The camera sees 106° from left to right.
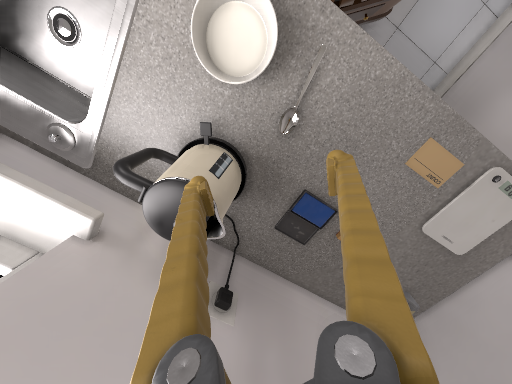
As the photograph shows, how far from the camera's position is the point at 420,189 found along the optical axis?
50.3 centimetres

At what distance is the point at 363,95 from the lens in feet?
1.387

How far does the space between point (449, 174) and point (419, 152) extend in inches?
4.15

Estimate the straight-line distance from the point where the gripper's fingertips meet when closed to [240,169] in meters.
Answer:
0.245

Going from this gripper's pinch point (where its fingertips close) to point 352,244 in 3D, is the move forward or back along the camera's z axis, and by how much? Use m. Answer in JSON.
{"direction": "back", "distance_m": 0.145}

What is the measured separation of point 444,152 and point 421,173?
2.52 inches

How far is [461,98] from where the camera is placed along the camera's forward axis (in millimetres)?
1008

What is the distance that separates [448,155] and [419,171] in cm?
6.8

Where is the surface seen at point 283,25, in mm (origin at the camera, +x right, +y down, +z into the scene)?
(54, -326, 380)

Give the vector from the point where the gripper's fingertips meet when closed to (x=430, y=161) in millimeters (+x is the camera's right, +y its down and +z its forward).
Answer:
(412, -59, 239)

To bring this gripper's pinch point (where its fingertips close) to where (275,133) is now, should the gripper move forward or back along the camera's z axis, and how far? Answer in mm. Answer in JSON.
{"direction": "forward", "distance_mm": 228}

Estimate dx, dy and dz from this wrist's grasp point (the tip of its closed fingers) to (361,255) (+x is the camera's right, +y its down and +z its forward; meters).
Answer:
(0.032, 0.042, -0.151)

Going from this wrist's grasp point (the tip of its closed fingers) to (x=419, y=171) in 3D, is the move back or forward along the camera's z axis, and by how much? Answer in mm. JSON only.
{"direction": "forward", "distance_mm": 250}

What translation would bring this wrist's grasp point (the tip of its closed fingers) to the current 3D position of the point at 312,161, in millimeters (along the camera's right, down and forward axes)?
(128, -61, 252)

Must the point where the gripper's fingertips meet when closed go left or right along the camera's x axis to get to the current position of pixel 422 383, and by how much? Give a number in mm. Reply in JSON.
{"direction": "right", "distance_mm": 27}

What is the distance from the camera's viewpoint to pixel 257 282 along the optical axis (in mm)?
565

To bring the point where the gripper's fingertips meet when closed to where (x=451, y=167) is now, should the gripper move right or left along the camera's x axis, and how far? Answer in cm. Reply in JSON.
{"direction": "right", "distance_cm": 46.7}

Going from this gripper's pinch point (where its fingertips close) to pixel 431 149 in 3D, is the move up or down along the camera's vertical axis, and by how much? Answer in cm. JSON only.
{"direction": "up", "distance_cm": 8.6}

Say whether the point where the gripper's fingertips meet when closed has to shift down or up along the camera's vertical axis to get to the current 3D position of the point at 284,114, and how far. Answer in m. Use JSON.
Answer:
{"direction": "up", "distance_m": 0.159}

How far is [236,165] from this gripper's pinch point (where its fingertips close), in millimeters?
225
